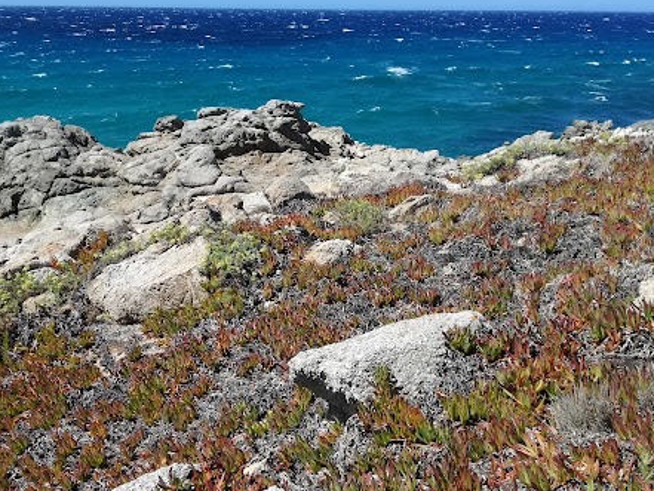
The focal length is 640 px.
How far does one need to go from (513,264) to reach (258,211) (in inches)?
344

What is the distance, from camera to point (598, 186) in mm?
13923

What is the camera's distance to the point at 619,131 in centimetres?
2603

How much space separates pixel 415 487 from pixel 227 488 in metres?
1.88

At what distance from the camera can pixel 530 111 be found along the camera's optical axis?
61579mm

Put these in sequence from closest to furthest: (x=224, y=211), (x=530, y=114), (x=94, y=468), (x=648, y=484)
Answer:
(x=648, y=484)
(x=94, y=468)
(x=224, y=211)
(x=530, y=114)

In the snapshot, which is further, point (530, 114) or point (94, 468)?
point (530, 114)

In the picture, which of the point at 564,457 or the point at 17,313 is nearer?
the point at 564,457

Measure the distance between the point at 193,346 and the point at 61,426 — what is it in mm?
2258

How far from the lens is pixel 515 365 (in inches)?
275

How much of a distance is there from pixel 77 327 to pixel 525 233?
8699 millimetres

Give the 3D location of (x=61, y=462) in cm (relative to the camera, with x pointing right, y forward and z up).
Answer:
(-343, 812, -280)

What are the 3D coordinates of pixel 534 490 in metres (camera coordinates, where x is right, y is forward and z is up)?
(1.68, 5.24, -1.98)

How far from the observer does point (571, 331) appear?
7.68 m

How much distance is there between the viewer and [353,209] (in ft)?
50.0

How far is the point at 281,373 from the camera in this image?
9.02 metres

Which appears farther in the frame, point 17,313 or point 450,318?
point 17,313

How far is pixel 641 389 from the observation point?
603 centimetres

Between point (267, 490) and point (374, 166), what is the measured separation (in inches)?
1003

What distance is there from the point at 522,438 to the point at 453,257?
593cm

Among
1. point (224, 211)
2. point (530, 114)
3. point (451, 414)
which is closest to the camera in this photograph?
point (451, 414)

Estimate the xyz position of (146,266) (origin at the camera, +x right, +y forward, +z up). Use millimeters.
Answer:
(-3763, 13172, -431)

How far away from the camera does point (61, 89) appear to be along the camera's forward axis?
242 ft
